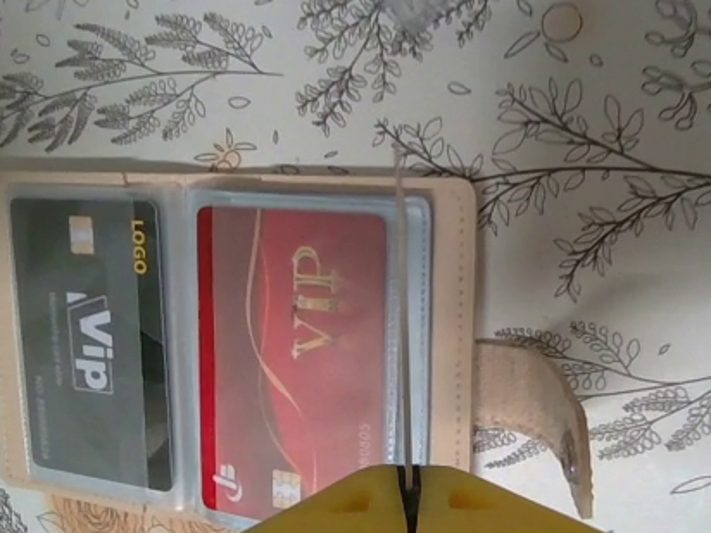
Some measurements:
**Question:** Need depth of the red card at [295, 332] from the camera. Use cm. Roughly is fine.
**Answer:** approximately 18 centimeters

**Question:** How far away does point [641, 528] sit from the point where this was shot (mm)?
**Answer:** approximately 160 millimeters

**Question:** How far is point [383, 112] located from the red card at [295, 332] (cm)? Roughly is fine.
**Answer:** approximately 6 centimeters

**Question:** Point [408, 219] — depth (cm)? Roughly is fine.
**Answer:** approximately 16 centimeters

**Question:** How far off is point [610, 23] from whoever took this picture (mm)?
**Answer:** approximately 145 millimeters

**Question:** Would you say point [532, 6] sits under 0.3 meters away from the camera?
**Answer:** yes

